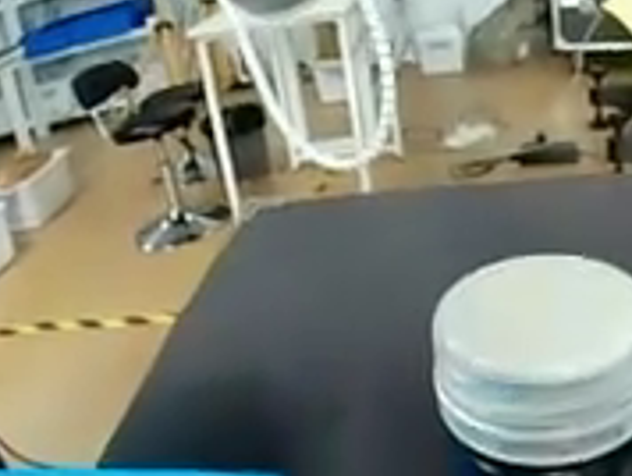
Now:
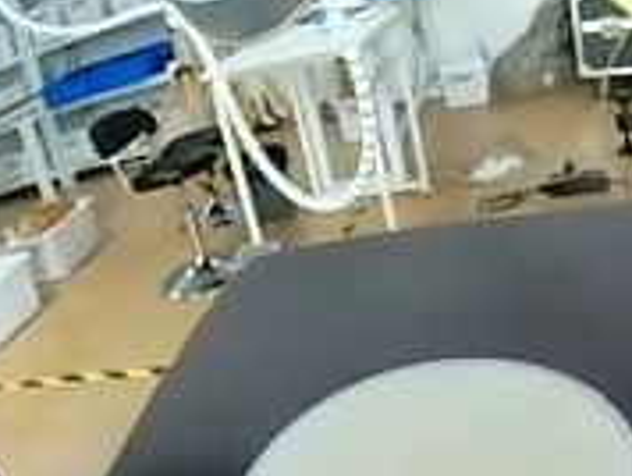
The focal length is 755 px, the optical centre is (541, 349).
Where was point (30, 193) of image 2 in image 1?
[6, 142]
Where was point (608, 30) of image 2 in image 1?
[586, 6]
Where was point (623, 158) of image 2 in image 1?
[594, 131]
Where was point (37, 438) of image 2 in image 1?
[12, 386]
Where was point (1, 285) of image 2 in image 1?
out of view
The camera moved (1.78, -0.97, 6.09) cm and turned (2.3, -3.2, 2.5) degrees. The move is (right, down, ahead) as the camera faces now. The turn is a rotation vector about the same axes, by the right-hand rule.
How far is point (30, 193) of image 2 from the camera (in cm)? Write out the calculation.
In image 1: (6, 142)
Lens distortion: too large to triangulate
Estimated depth ≈ 362.7 cm
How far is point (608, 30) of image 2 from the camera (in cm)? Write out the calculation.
In image 1: (586, 6)
Lens distortion: too large to triangulate
Estimated depth ≈ 323.3 cm
